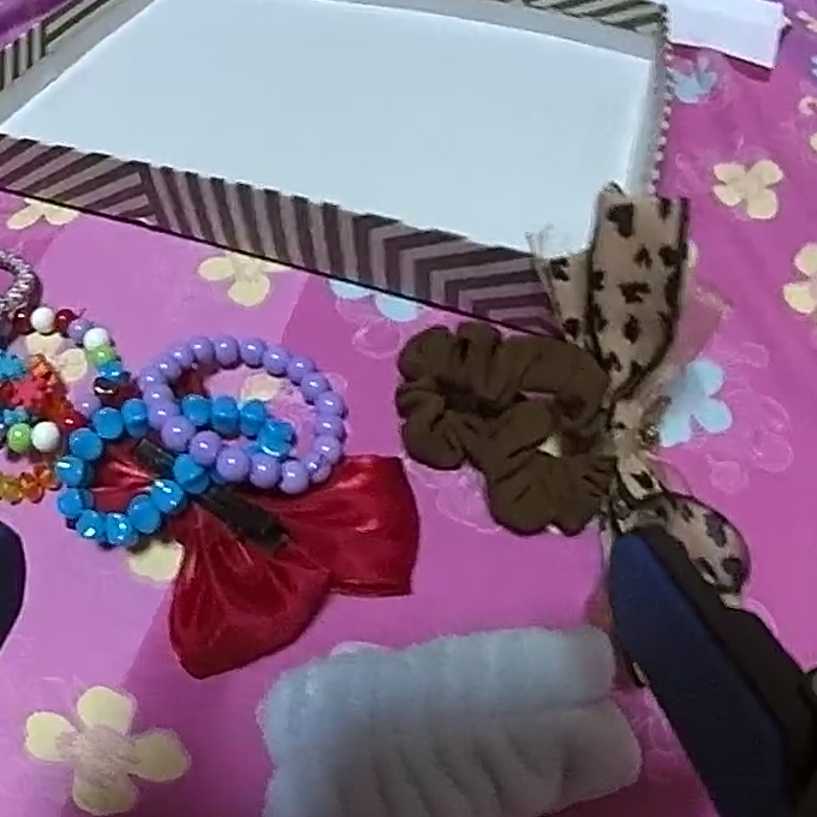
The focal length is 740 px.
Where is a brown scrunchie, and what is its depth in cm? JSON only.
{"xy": [485, 400], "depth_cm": 20.5}
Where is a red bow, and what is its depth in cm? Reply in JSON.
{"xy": [245, 601], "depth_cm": 18.7}
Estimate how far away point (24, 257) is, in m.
0.30
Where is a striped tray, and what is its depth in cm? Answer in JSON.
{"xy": [446, 270], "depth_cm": 24.6}
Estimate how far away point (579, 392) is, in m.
0.20
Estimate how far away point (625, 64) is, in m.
0.36
